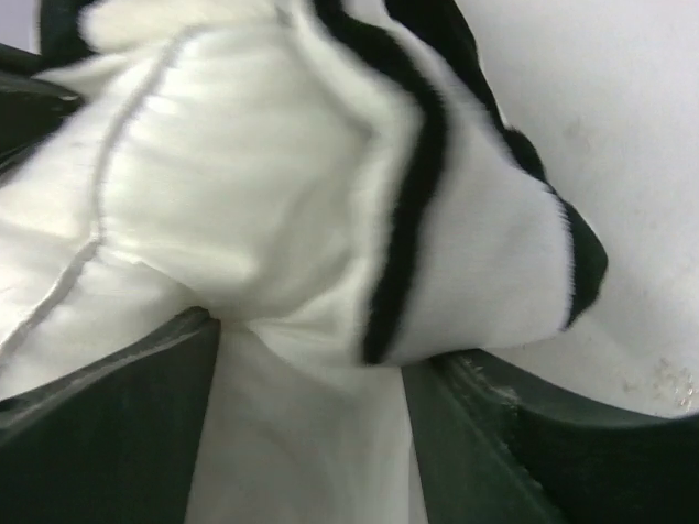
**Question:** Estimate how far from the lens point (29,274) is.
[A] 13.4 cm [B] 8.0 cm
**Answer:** A

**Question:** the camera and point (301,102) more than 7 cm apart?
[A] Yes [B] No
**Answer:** A

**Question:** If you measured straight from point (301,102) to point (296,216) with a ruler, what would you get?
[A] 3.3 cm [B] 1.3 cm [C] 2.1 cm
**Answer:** A

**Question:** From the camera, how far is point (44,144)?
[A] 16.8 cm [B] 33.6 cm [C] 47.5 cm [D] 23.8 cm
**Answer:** A

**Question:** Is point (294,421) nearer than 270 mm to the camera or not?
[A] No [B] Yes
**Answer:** B

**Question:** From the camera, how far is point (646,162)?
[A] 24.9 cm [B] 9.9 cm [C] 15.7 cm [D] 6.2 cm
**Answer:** A

